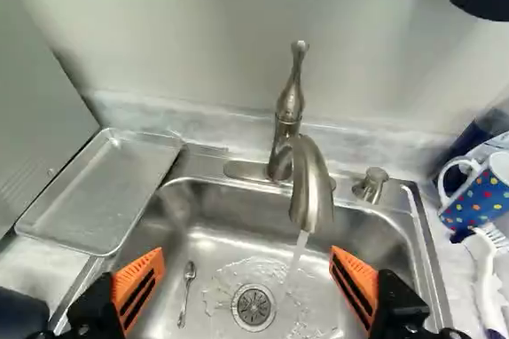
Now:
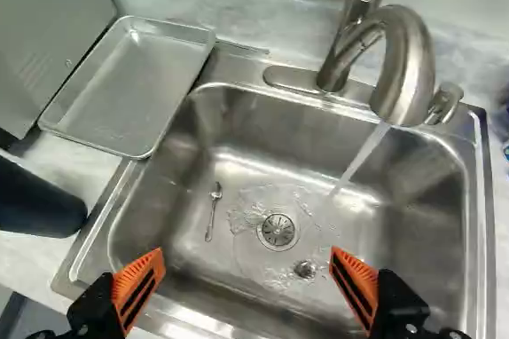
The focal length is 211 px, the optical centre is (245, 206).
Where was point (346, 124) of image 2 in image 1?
hidden
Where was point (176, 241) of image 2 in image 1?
[146, 332]
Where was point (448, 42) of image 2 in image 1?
[367, 136]
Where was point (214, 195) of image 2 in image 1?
[188, 276]
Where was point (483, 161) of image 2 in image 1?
[422, 229]
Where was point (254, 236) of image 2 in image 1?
[230, 316]
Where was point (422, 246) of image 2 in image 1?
hidden
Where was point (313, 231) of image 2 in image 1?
[289, 304]
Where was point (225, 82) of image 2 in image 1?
[190, 177]
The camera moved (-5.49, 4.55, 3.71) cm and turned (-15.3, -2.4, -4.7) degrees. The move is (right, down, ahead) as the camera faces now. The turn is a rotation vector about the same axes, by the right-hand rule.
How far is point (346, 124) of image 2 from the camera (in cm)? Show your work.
Match in image 1: hidden, so can't triangulate
Depth ≈ 41.5 cm
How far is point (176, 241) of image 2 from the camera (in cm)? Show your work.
Match in image 1: (146, 332)
Lens distortion: small
Corrected for the turn = (146, 332) rotated by (15.3, 2.4, 4.7) degrees = (160, 256)
Parallax in x = 160 − 176 = -16 px
Pixels from centre = 160 − 245 = -85 px
Depth = (focal length × move right − pixels from centre × move ahead) / parallax = (211 × (-5.49) − (-85) × 3.71) / (-16) = (-1158.39 − (-315.35)) / (-16) = -843.04 / (-16) = 52.7 cm
